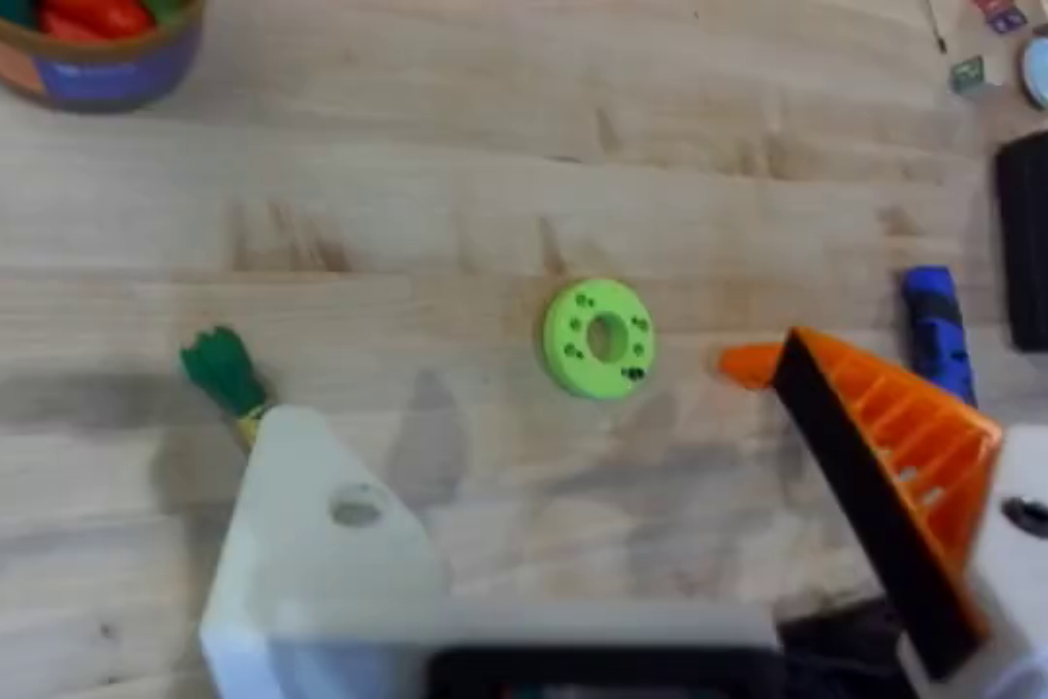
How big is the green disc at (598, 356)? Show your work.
True size ≈ 8.8 cm
Opposite edges: (598, 280), (598, 399)
Apparent size = 399 - 280 = 119 px
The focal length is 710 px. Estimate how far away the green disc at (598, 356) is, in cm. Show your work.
Depth = focal length * true size / apparent size = 710 * 8.8 / 119 = 52.5 cm
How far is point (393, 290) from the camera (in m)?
0.482
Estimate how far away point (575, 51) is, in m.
0.592
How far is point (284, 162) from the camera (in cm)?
46.6
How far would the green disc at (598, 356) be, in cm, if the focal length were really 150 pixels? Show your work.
Depth = focal length * true size / apparent size = 150 * 8.8 / 119 = 11.1 cm
